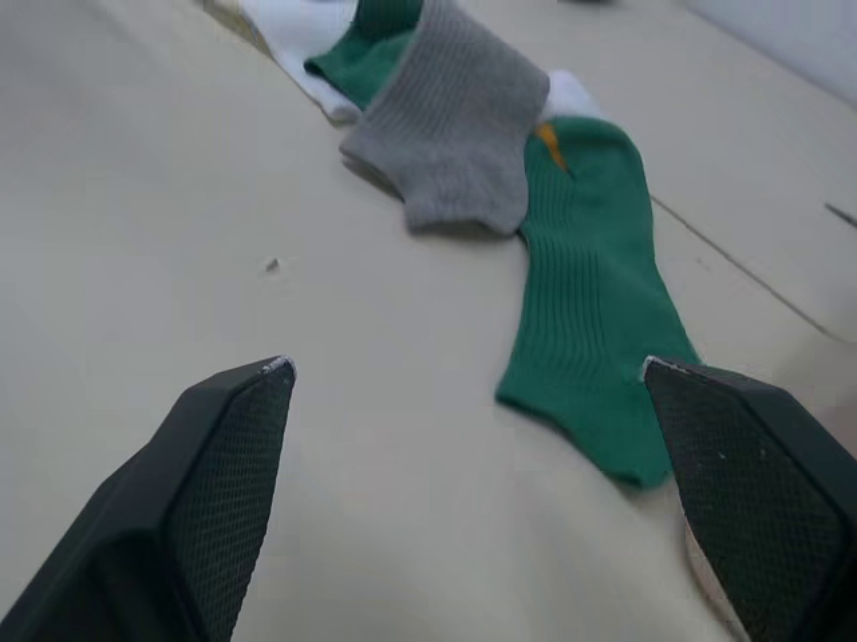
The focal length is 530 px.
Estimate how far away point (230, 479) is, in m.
0.071
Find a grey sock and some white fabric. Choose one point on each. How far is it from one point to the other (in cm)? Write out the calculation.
Grey sock: at (453, 117), depth ≈ 25.7 cm
White fabric: at (299, 30), depth ≈ 30.0 cm
Gap across the image ≈ 11.0 cm
Depth gap = 30.0 − 25.7 = 4.3 cm
Total distance = √(gap across the image² + depth gap²) = √(11.0² + 4.3²) = 11.8 cm
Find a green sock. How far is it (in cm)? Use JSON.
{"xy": [599, 313], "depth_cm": 21.7}
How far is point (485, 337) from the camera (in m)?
0.210
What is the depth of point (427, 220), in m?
0.233
